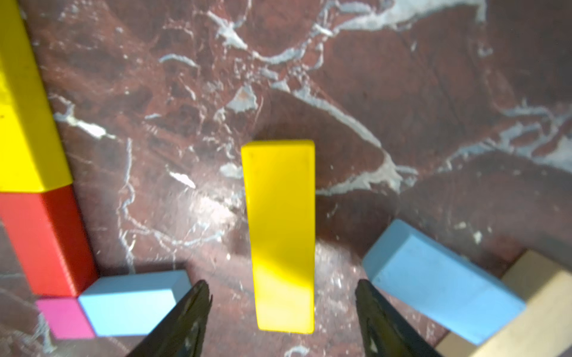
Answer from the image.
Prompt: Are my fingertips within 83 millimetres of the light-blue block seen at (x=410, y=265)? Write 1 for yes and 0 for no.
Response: 1

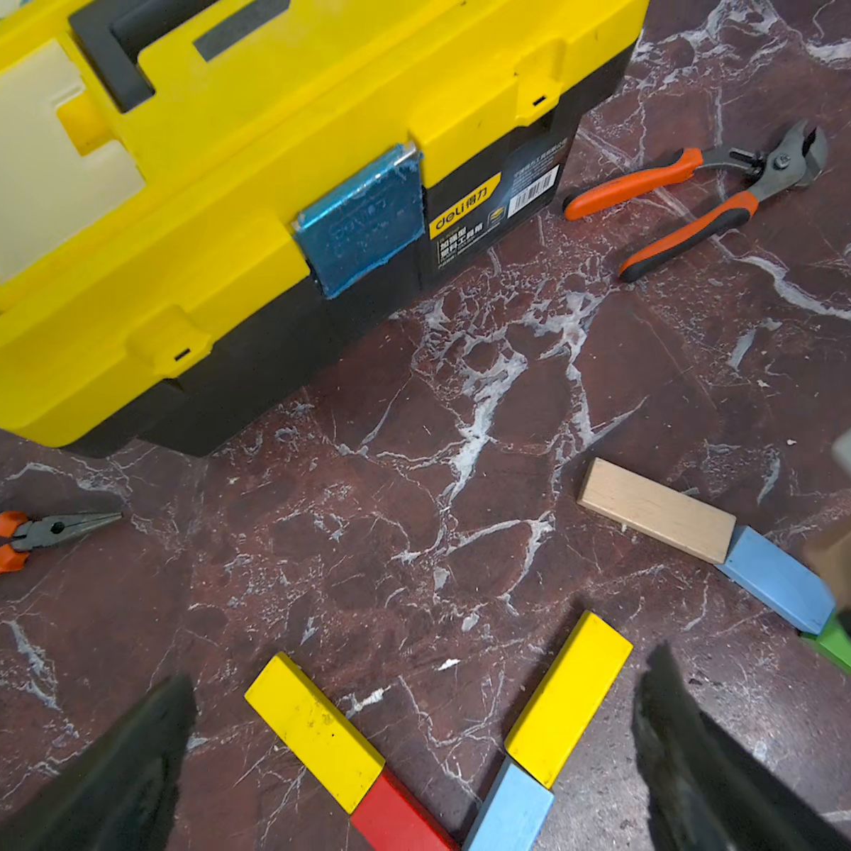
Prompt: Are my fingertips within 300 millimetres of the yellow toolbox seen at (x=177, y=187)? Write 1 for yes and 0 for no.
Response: 1

